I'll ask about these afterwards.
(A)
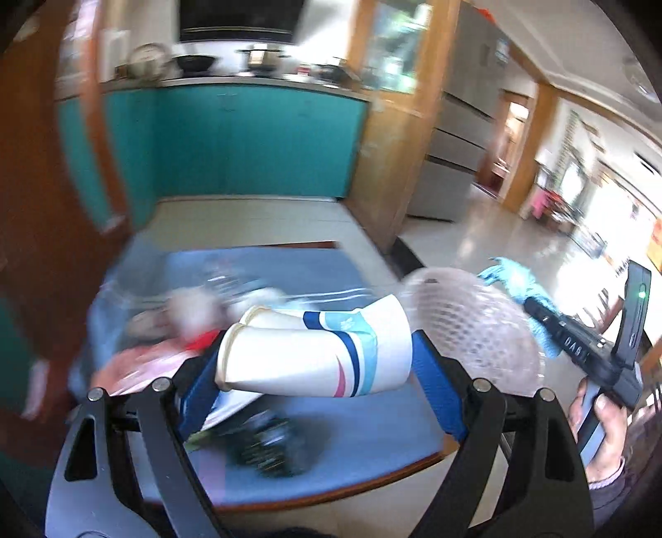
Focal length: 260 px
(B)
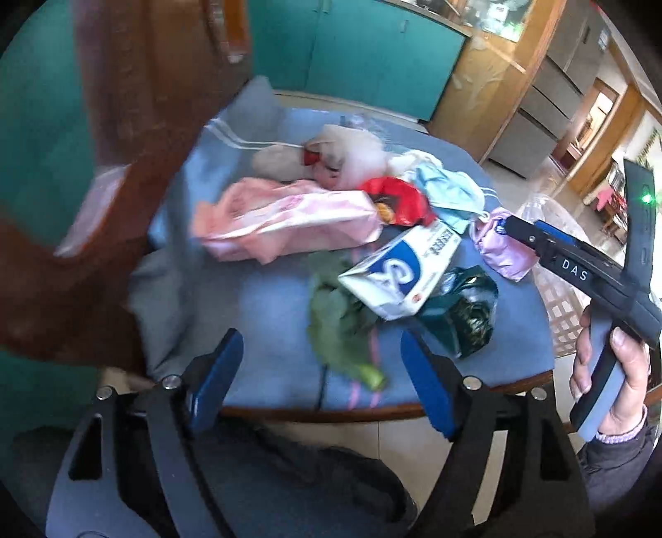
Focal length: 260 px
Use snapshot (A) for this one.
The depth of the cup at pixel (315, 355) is 0.3 ft.
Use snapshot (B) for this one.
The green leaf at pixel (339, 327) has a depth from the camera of 0.5 ft.
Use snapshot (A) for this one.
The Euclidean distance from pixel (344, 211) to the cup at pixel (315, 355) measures 5.4 ft.
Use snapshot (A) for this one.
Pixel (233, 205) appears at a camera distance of 4.8 ft.
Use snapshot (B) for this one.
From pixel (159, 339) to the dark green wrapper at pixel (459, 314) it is 0.6 ft.
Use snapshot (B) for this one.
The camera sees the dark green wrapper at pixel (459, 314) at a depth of 0.4 ft.
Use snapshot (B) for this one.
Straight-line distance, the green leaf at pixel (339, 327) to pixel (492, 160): 6.4 ft.
